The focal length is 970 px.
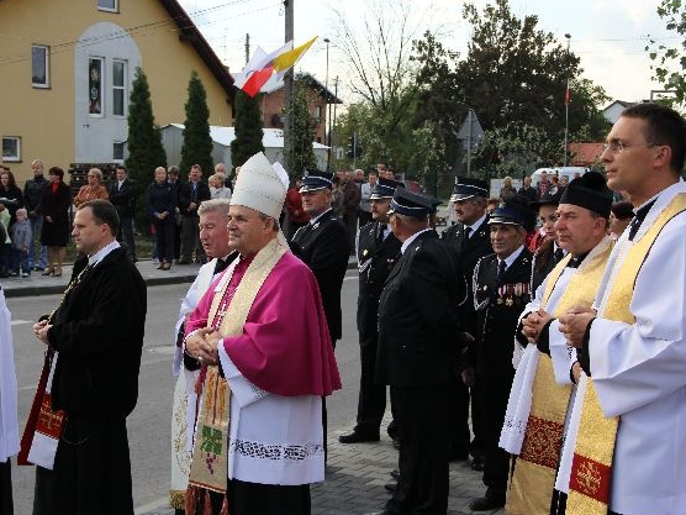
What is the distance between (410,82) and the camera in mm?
52629

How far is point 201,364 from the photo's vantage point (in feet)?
15.6

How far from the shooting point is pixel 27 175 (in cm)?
3406

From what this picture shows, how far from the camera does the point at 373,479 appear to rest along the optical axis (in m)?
6.98

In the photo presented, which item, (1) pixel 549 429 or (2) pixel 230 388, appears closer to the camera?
(2) pixel 230 388

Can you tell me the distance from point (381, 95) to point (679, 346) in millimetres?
48825

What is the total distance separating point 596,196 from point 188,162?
25366 mm

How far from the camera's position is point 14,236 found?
17.4 meters

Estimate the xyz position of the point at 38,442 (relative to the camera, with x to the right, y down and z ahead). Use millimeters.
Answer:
(-1649, 1003, 5237)

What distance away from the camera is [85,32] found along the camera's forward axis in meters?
35.2

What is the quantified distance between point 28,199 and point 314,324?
599 inches

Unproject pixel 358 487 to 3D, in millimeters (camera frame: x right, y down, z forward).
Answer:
(108, 1604, 6777)

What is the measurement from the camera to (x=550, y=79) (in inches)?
2335

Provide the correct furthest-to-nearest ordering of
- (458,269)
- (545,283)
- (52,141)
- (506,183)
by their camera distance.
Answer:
(52,141) → (506,183) → (458,269) → (545,283)

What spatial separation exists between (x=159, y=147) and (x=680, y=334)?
26.1 metres

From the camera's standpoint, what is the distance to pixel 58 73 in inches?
1355

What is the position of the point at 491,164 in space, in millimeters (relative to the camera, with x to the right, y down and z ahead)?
(8205, -5108, 53505)

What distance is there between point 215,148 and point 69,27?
22.9ft

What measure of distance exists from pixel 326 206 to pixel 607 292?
14.3 ft

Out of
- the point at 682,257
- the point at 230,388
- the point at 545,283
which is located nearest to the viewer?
the point at 682,257

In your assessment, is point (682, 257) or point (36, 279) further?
point (36, 279)

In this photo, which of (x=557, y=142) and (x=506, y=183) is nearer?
(x=506, y=183)

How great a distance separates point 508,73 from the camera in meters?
58.9
